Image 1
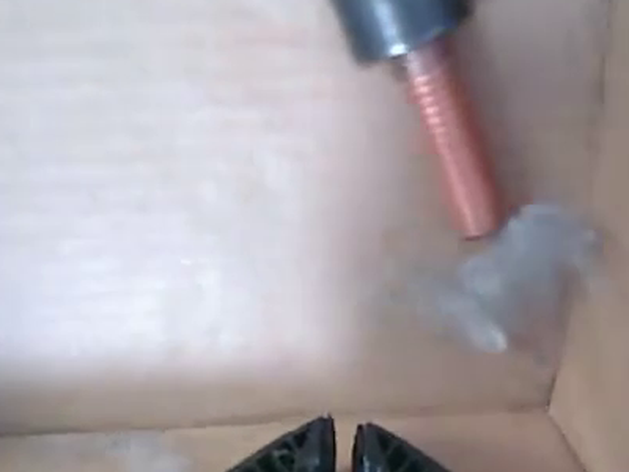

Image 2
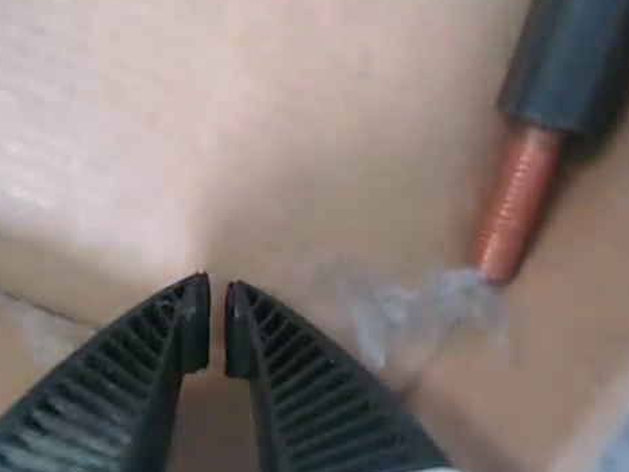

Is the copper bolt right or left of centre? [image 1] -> Right.
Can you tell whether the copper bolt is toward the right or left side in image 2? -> Right.
